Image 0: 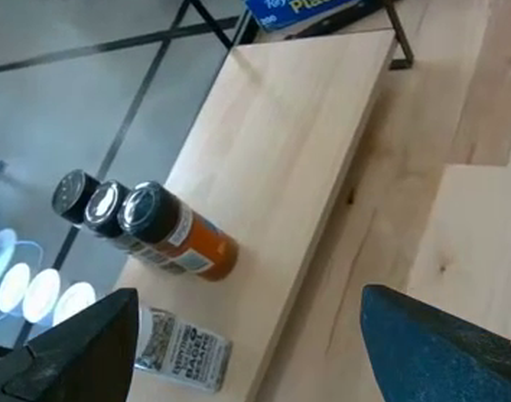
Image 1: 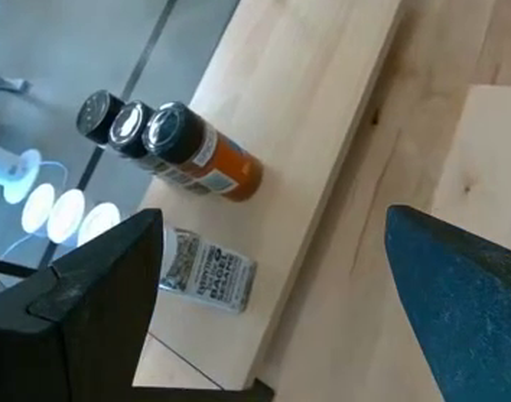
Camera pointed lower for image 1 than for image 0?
yes
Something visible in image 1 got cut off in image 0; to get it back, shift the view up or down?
down
